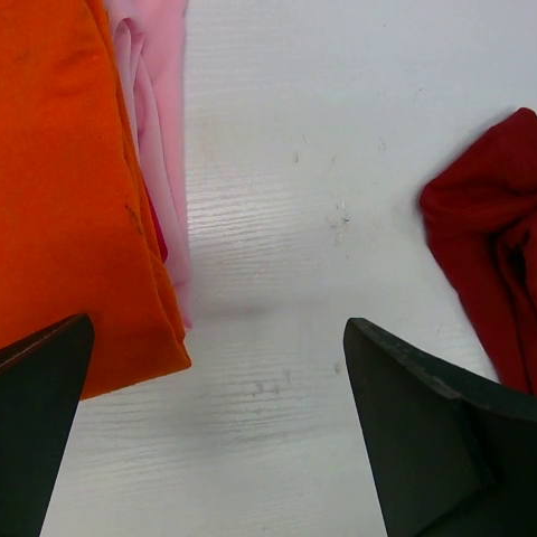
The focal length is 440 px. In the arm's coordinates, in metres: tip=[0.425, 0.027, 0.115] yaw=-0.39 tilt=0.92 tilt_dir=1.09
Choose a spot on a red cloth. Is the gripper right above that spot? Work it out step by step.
Red cloth: pixel (510, 212)
Where the gripper would land: (203, 311)
Gap right in the picture ≈ 0.166 m
Gap up in the picture ≈ 0.055 m
Picture right, in the arm's axes = (cos(yaw), sin(yaw)) = (cos(-0.39), sin(-0.39)) = (0.925, -0.380)
Picture up, in the arm's axes = (-sin(yaw), cos(yaw)) = (0.380, 0.925)
Move = gap right × picture right + gap up × picture up = 0.166 × (0.925, -0.380) + 0.055 × (0.380, 0.925) = (0.174, -0.012) m
Target = tip + move = (0.425, 0.027) + (0.174, -0.012) = (0.599, 0.015) m
Distance to move = √(0.174² + (-0.012)²) = 0.174 m
Lined up (within 0.02 m)? 0.174 ≥ 0.02, so no
